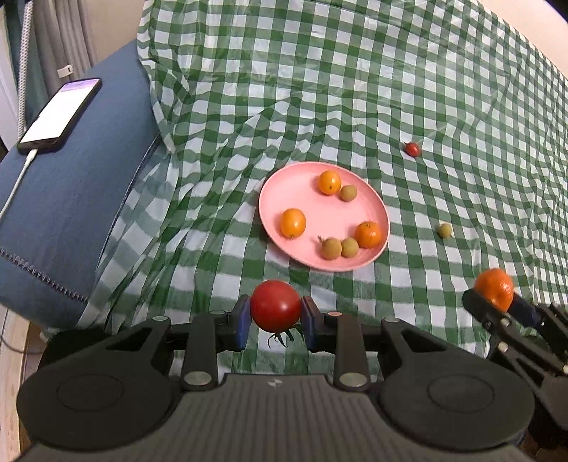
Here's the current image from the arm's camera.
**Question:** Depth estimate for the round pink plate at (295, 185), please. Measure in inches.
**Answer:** 16.3 inches

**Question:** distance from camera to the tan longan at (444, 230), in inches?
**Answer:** 15.5 inches

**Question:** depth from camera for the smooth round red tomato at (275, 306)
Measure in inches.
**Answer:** 5.3 inches

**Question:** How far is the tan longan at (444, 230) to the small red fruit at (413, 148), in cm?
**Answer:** 20.9 centimetres

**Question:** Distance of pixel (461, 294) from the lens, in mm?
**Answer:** 340 millimetres

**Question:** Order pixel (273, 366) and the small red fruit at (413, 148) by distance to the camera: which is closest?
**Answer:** pixel (273, 366)

